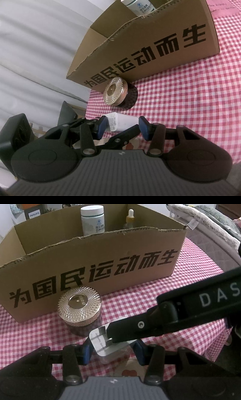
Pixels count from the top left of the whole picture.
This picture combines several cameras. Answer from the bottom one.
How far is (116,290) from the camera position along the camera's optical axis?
0.226 m

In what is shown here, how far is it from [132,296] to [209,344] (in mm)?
152

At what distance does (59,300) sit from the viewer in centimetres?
16.3

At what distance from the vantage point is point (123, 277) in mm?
209

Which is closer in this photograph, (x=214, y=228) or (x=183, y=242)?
(x=183, y=242)

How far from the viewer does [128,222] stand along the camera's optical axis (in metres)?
0.276

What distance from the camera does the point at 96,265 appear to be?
0.169 m

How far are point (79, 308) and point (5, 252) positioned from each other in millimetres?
181

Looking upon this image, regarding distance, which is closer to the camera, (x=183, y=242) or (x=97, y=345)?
(x=97, y=345)

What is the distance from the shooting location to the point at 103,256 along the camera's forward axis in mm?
163

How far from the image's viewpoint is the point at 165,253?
0.203 metres

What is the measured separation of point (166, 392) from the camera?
49 millimetres

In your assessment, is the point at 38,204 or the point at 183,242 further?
the point at 38,204

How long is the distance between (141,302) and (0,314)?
0.266 metres

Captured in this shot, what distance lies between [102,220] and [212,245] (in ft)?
1.799

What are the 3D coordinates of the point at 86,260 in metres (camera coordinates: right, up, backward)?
(-0.040, 0.050, -0.156)

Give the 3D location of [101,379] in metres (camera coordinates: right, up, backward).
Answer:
(-0.009, -0.038, -0.060)
